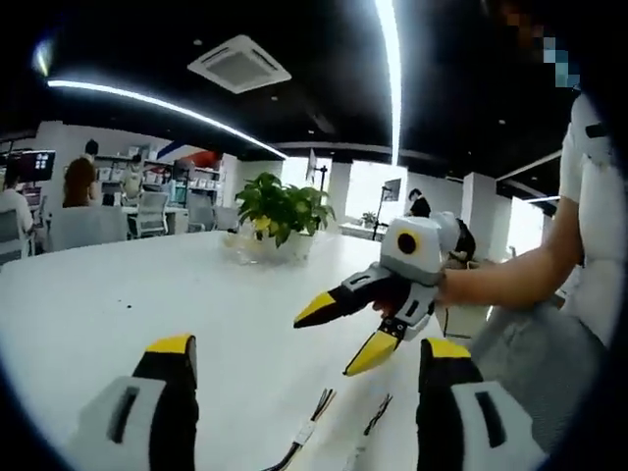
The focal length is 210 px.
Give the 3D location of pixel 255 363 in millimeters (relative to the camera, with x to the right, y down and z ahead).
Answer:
(-77, 166, 249)

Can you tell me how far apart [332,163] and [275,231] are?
229.12 inches

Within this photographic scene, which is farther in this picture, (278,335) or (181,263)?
(181,263)

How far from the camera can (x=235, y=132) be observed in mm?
4469

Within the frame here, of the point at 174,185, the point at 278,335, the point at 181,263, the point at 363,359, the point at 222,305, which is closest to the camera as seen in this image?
the point at 363,359

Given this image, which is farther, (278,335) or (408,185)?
(408,185)

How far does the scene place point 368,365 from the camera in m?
0.14

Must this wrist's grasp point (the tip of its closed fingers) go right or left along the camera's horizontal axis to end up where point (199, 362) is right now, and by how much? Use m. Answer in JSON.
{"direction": "left", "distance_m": 0.149}

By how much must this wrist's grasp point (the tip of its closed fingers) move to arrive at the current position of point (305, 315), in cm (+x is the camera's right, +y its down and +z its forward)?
(-0.3, 1.7, 6.8)

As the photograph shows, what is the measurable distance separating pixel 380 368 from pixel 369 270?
16.4 cm

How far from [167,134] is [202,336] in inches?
242.47

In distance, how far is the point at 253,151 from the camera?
20.016 feet

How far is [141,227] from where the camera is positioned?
2052 mm

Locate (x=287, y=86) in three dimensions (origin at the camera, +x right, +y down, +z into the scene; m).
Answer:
(-0.379, -2.495, 2.565)

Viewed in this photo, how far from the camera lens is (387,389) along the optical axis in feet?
0.72

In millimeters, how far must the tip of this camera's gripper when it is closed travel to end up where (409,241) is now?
141

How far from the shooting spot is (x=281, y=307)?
0.43 m

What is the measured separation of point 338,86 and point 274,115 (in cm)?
180.1

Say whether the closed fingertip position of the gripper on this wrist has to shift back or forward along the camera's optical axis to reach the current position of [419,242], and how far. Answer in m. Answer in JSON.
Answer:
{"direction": "forward", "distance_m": 0.068}

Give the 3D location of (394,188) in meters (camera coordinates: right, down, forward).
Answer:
(1.286, -0.858, 2.919)

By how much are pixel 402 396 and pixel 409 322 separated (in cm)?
13.7

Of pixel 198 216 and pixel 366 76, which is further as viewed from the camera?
pixel 198 216

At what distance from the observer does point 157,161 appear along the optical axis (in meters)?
3.93

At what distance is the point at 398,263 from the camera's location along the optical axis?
0.22m

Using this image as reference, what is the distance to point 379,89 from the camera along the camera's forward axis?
227.8cm

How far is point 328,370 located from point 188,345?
232 mm

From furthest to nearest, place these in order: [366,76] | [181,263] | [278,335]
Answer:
[366,76], [181,263], [278,335]
